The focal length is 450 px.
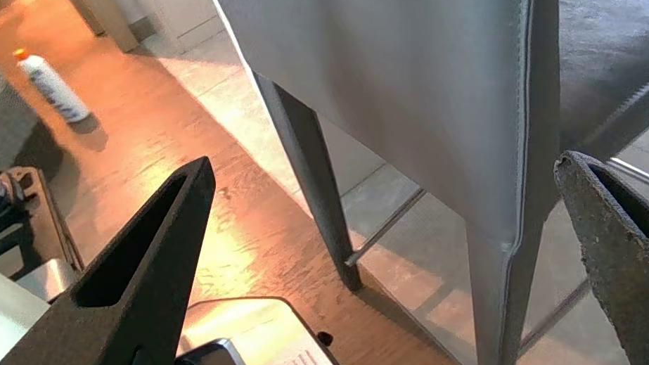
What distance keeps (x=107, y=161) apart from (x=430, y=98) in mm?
1356

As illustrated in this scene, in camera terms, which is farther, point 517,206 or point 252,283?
point 252,283

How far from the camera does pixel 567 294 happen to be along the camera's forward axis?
77.4cm

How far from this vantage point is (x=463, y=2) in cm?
17.2

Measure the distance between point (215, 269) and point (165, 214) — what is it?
96.2cm

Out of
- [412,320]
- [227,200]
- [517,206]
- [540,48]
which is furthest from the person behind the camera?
[227,200]

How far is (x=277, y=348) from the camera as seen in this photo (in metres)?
0.60

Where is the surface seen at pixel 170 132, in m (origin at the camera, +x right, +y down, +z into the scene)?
(-0.464, -0.152, 1.404)

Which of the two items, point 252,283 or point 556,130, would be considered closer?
point 556,130

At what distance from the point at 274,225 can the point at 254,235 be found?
0.05m

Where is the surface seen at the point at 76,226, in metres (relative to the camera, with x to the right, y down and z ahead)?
(-0.665, 0.118, 1.256)

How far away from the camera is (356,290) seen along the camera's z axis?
35.11 inches

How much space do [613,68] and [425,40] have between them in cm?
18.0

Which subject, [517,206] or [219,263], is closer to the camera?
[517,206]

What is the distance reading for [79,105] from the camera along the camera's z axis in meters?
1.57

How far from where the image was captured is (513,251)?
28.9 cm

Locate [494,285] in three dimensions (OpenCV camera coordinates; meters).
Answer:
(0.131, 0.079, 0.337)

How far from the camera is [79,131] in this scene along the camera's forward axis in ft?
5.11

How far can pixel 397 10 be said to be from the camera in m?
0.21

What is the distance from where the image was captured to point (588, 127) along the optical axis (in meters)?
0.28

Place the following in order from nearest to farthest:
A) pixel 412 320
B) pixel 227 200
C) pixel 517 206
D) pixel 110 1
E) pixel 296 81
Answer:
pixel 517 206 → pixel 296 81 → pixel 412 320 → pixel 227 200 → pixel 110 1

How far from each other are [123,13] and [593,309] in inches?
71.97

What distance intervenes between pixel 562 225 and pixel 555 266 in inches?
3.91
